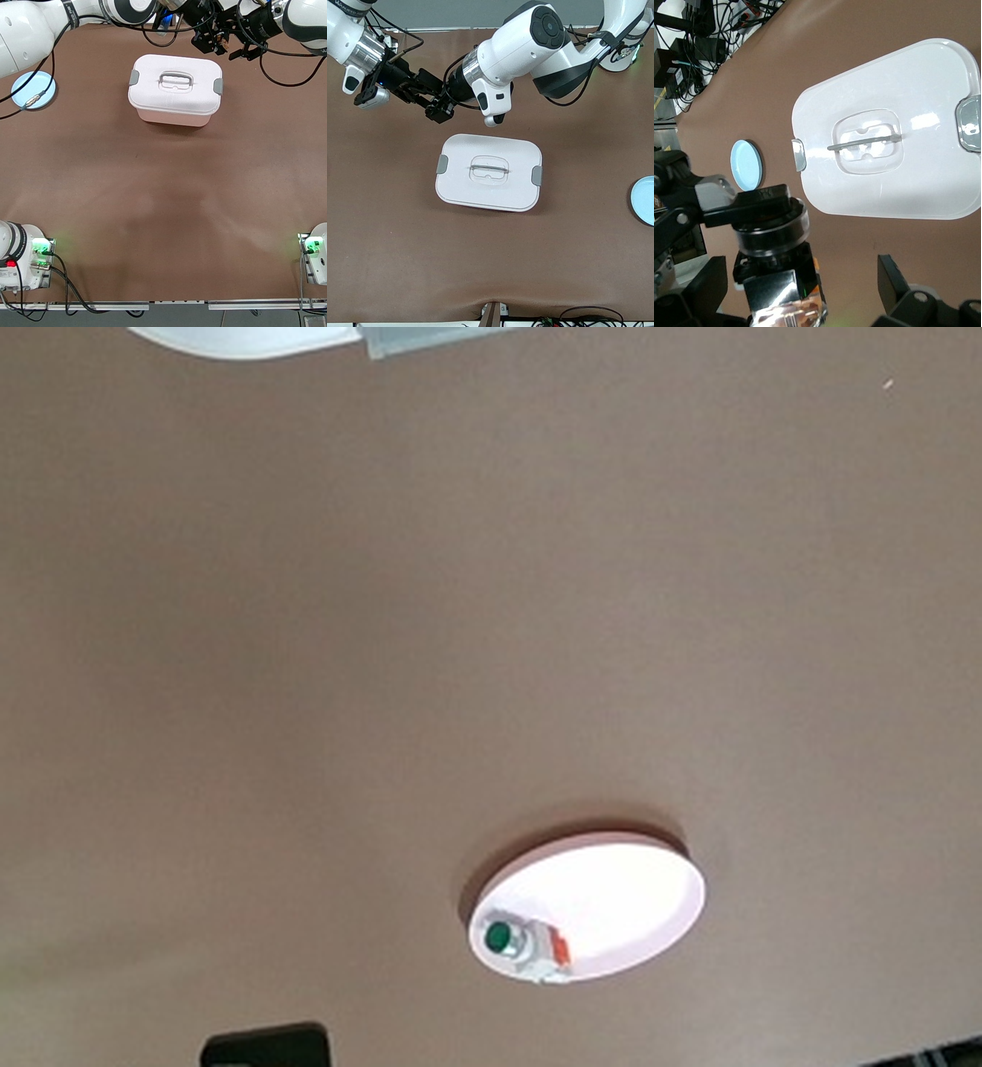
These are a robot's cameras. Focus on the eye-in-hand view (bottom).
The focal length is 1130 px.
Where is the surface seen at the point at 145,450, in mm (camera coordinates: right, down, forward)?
(-164, -116, 530)

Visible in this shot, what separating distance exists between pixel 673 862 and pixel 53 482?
0.51m

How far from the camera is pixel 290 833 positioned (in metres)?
0.75

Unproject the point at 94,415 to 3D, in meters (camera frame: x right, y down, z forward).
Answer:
(-0.182, -0.129, 0.512)

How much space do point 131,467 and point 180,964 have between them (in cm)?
44.0

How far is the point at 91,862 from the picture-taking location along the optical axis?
2.409ft

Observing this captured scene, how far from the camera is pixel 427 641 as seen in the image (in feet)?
2.13

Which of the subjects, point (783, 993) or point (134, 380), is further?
point (783, 993)

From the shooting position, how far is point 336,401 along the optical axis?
0.53 metres

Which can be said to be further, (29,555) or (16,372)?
(29,555)

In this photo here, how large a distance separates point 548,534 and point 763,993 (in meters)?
0.60

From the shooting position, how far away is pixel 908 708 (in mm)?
773

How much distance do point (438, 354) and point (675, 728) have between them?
0.32 meters

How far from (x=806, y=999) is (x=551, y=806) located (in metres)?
0.43

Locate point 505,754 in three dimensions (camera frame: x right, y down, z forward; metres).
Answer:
(0.008, 0.038, 0.732)

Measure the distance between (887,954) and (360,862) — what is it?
20.52 inches

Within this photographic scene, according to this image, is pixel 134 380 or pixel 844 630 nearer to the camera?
pixel 134 380

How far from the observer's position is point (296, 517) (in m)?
0.57

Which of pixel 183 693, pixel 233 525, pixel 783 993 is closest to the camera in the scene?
pixel 233 525

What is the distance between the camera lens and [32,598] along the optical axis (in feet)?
1.89

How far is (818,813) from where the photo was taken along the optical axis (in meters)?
0.84

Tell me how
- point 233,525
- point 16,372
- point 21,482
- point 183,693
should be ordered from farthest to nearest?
1. point 183,693
2. point 233,525
3. point 21,482
4. point 16,372

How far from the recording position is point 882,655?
0.73 metres
